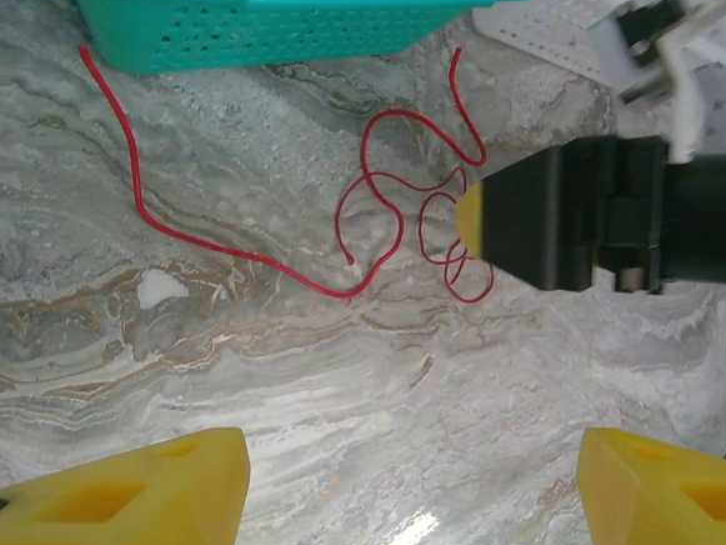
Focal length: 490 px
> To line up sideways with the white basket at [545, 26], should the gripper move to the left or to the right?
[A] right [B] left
[A] right
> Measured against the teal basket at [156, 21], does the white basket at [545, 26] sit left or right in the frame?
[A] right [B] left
[A] right
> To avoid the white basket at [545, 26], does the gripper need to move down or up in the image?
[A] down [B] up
[A] down
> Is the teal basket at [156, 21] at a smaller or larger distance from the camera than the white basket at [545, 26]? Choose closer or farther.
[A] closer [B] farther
[A] closer
